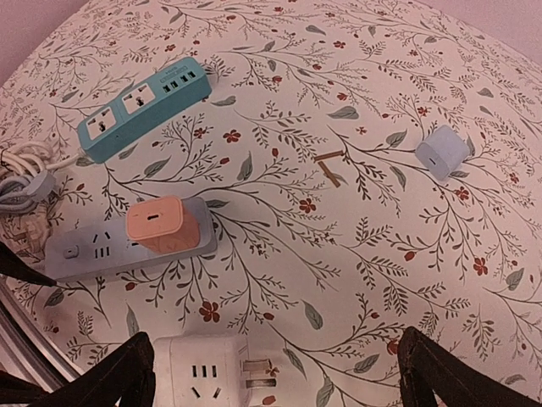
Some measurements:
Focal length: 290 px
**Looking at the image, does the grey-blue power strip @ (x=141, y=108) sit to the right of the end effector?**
nope

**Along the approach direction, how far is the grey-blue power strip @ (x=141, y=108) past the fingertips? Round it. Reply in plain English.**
0.23 m or so.

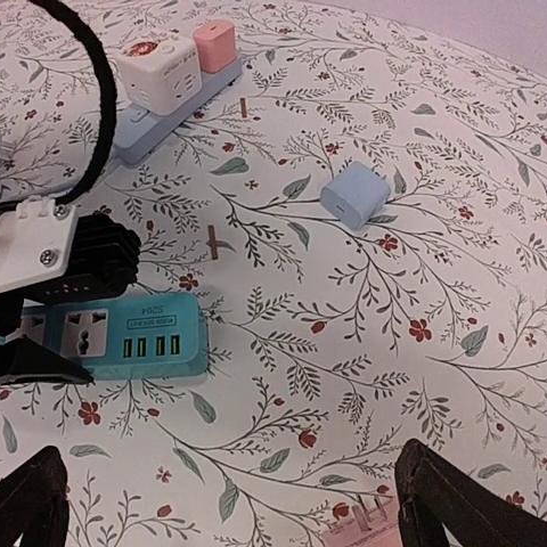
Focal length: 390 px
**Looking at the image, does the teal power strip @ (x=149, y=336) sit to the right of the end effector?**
nope

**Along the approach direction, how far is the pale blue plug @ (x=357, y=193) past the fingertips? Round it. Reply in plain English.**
0.22 m or so.

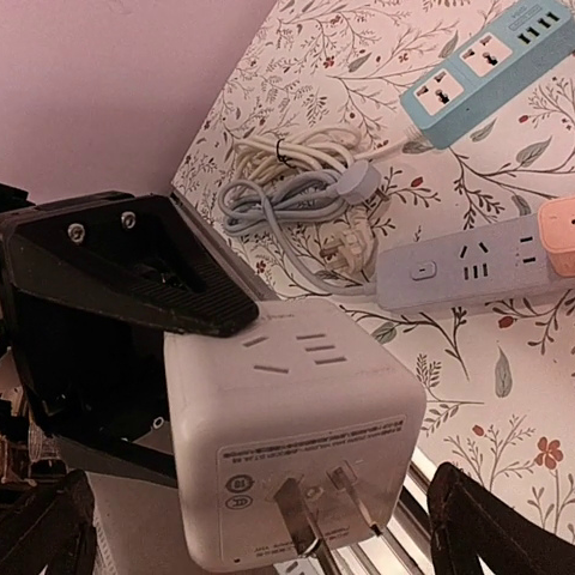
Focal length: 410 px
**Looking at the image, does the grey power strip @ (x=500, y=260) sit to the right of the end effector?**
yep

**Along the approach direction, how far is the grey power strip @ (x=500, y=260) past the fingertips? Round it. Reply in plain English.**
0.13 m or so.

